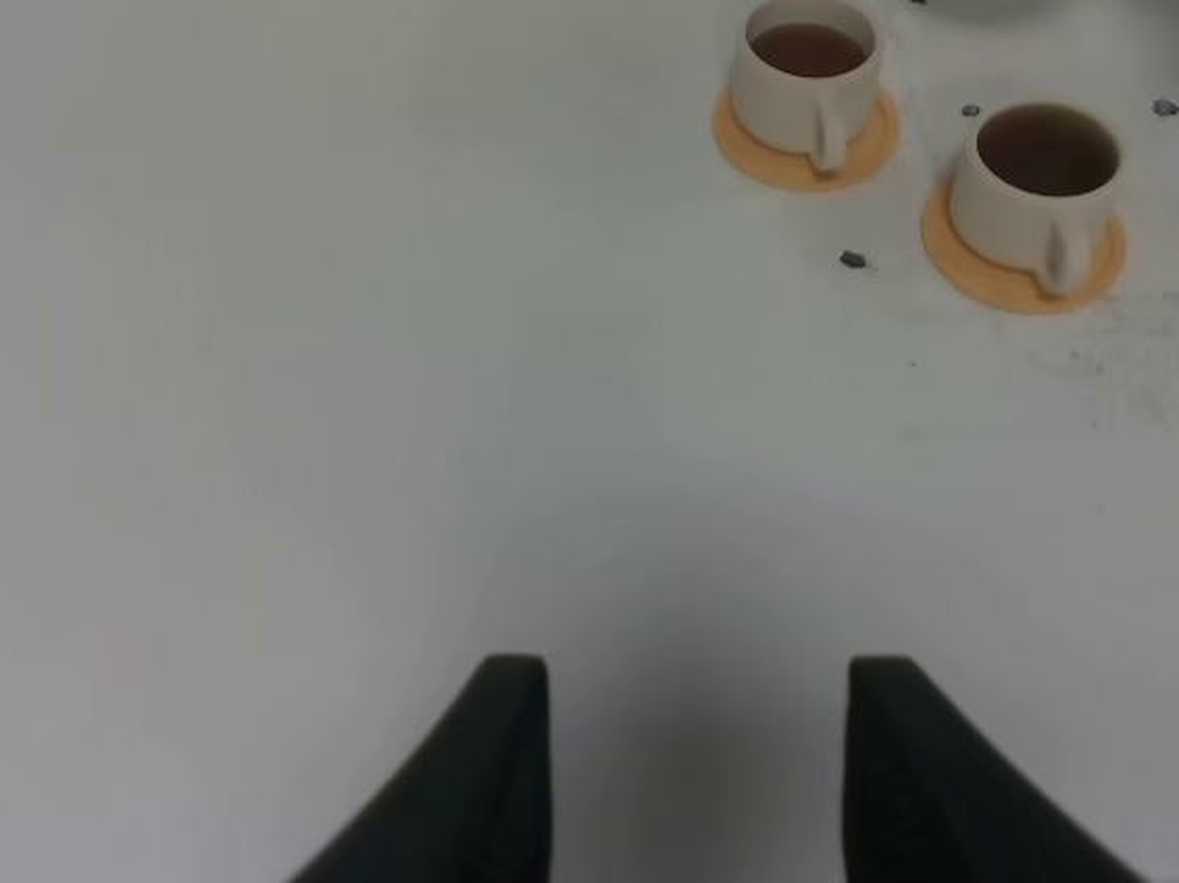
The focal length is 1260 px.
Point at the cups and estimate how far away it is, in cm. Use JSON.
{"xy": [809, 69], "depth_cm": 52.1}
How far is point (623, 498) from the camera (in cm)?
42.7
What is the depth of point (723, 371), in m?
0.461
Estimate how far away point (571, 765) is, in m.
0.369
